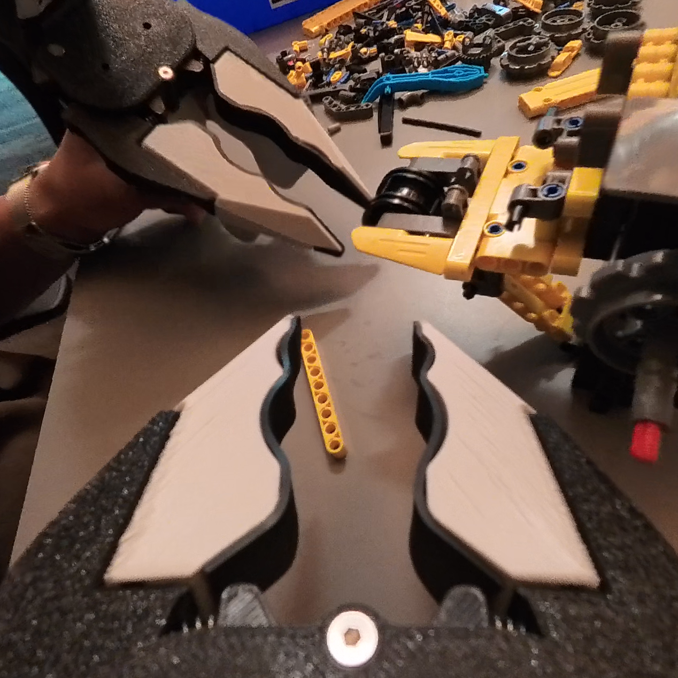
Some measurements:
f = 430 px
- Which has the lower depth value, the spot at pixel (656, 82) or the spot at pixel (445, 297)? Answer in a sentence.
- The nearer one is the spot at pixel (656, 82).
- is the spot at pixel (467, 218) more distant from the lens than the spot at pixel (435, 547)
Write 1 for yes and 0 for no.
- 1
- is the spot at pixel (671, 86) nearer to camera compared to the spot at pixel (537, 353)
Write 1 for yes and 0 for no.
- 1
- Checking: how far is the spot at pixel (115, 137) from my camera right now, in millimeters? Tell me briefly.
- 207 millimetres or so.
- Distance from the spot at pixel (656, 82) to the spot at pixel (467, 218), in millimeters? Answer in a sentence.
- It comes to 60 millimetres.
